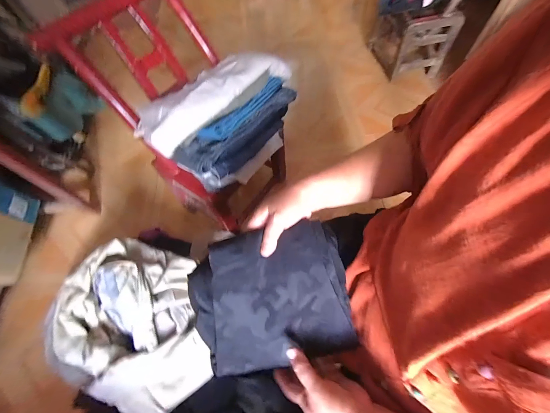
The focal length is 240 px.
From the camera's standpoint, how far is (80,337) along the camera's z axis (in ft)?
1.956

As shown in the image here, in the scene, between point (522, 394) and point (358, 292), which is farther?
point (358, 292)

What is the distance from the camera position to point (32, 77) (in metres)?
0.884

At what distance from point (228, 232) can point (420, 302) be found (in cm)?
69.5

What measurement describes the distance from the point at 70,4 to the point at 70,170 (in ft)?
5.463

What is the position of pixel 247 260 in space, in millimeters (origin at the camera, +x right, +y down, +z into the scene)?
(-42, 83, 369)

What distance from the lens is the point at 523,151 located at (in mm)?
161

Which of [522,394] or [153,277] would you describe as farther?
[153,277]

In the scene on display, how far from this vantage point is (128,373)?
0.570m

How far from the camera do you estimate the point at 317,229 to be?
1.277ft

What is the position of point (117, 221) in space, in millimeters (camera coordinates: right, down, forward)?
(-702, 67, 1072)

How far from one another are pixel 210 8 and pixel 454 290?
6.737 ft

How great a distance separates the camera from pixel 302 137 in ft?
3.793

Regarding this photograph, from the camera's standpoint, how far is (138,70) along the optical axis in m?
0.650

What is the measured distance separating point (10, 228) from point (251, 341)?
95.4 centimetres

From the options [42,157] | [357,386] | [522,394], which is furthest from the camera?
[42,157]

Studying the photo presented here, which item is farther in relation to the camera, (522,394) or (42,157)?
(42,157)

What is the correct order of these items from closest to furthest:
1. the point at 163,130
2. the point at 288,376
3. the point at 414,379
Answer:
1. the point at 414,379
2. the point at 288,376
3. the point at 163,130

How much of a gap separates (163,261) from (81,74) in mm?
498

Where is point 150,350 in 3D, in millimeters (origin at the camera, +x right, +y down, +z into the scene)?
(-293, 338, 566)

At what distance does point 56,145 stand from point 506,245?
1.469 meters

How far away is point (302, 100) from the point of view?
128.5cm

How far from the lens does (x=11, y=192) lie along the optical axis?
0.837 m
